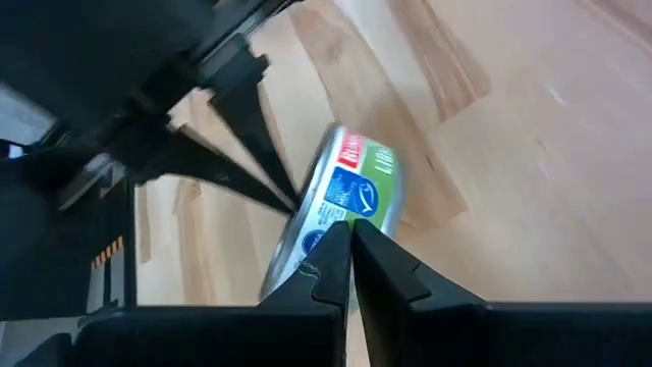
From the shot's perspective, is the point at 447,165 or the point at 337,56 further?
the point at 337,56

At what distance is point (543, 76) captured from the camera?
157 mm

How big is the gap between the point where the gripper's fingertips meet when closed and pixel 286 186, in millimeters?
68

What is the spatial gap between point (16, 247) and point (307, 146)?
15.6 cm

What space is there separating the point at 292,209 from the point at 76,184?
94 millimetres

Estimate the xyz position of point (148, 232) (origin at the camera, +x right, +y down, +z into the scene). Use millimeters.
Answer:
(-164, 49, 307)

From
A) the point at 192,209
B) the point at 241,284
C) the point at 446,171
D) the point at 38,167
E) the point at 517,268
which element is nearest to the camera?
the point at 38,167

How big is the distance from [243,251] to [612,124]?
0.703ft

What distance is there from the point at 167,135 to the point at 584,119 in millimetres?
176

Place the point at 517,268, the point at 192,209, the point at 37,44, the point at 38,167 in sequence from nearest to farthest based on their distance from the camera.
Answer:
1. the point at 37,44
2. the point at 38,167
3. the point at 517,268
4. the point at 192,209

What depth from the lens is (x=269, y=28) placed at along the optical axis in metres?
0.296

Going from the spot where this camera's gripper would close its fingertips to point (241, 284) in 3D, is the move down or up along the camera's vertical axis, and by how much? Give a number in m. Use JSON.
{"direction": "down", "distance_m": 0.052}

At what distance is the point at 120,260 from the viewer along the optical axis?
319mm

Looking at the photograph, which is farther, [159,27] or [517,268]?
[517,268]

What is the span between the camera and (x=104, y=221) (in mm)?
358

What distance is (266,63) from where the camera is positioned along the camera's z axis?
5.48 inches

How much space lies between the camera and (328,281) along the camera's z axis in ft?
0.216

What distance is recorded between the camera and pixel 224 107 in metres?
0.137

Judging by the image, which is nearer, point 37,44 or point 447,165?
point 37,44

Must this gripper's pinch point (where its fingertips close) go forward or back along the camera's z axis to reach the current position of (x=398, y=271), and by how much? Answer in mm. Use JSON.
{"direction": "back", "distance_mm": 39}

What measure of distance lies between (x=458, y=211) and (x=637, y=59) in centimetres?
9.6

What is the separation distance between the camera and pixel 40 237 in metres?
0.118

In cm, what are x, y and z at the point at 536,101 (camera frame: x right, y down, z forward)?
(10.1, -3.8, 15.6)

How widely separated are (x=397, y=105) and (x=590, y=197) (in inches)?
4.12

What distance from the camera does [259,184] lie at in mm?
160

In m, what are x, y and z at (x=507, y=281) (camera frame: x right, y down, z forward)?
(0.079, 0.043, 0.141)

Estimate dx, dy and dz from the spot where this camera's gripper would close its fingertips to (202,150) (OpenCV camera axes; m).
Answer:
(-0.062, -0.031, 0.031)
